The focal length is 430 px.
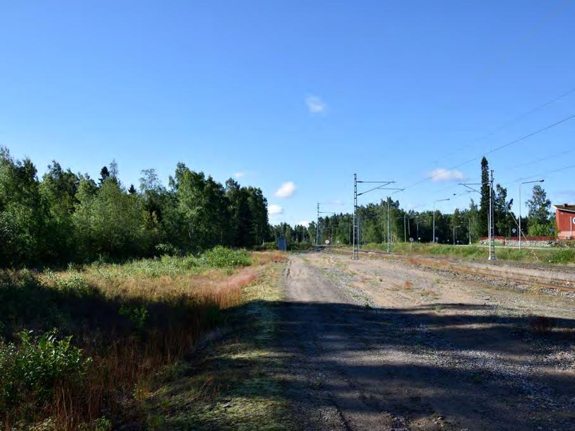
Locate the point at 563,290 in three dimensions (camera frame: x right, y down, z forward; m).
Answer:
(11.79, 3.21, 18.81)

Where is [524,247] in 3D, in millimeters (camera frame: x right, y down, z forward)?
(36964, 4942, 68523)

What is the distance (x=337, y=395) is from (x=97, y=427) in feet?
10.6

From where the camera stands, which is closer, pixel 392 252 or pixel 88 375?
pixel 88 375

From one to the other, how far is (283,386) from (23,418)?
3643mm

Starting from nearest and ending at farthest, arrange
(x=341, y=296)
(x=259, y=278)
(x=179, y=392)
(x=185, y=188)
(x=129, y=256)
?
(x=179, y=392), (x=341, y=296), (x=259, y=278), (x=129, y=256), (x=185, y=188)

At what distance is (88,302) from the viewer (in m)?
15.4

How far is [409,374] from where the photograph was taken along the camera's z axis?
7113mm

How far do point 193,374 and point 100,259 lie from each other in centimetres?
3939

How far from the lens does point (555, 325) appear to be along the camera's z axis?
10061mm

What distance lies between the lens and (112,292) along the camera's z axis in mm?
17919

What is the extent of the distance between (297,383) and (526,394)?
3.25 meters

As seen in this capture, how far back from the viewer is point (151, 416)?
18.7 feet

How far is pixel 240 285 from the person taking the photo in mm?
22414

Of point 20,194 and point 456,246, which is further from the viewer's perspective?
point 456,246

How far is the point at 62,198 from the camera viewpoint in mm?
51028

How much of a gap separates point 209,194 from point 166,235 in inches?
385

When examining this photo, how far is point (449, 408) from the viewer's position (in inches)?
224

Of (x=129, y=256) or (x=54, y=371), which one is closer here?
(x=54, y=371)

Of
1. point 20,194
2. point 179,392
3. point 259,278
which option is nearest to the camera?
point 179,392

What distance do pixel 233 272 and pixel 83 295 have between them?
48.7ft

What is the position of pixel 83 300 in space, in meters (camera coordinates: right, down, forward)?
(-7.54, 3.16, 15.70)

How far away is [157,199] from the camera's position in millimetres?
73728
